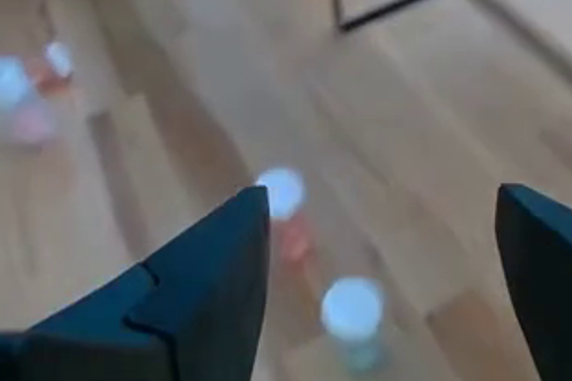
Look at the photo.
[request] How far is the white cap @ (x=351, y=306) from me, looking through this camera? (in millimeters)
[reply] The white cap @ (x=351, y=306) appears at a camera distance of 263 millimeters.
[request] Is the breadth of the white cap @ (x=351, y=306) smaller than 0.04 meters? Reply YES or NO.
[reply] YES
